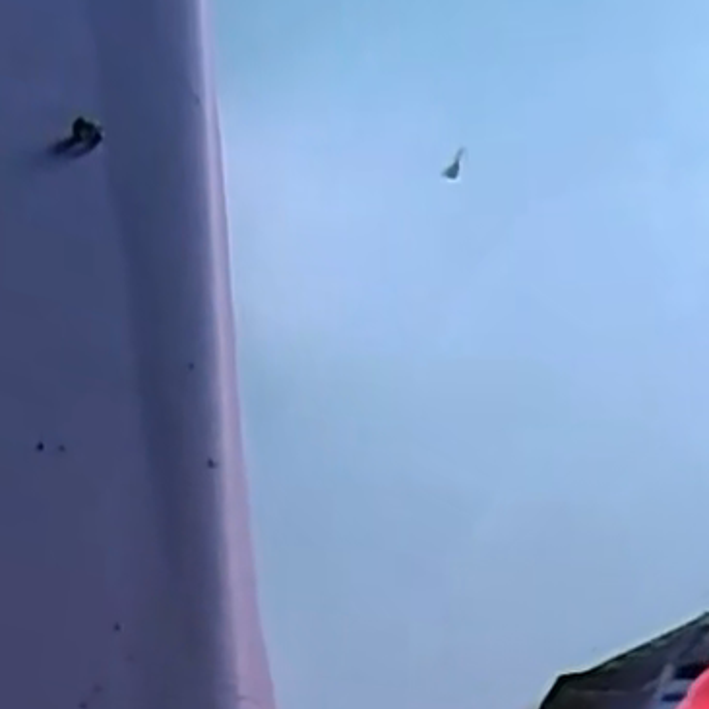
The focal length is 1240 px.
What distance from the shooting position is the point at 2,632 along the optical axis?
0.367 meters

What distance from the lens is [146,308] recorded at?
1.442 feet

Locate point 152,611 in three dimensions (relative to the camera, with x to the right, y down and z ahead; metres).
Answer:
(-0.062, 0.078, 0.370)

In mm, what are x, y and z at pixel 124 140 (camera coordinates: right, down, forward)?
(-90, -84, 488)

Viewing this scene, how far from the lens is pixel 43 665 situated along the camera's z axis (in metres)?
0.360

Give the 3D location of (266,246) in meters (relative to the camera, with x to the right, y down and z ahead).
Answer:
(-0.128, -0.153, 1.792)

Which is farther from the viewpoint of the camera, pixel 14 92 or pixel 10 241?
pixel 14 92

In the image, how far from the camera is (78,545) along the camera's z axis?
1.251ft

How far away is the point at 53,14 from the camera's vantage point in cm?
52.7

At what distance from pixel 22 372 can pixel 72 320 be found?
28mm

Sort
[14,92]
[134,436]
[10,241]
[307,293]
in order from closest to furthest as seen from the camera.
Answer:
[134,436]
[10,241]
[14,92]
[307,293]

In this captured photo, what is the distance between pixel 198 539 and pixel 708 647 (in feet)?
1.912

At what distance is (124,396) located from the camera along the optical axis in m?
0.417

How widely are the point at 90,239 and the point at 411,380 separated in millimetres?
1535

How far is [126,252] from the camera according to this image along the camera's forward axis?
45.5 cm

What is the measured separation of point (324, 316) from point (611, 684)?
1.128 metres

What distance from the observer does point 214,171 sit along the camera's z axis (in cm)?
47.7

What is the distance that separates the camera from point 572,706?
84.6 cm

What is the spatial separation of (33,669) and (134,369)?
0.367 feet

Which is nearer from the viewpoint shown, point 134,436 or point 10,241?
point 134,436

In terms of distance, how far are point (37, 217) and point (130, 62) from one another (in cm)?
8.3

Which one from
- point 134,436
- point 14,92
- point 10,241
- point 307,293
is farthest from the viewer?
point 307,293
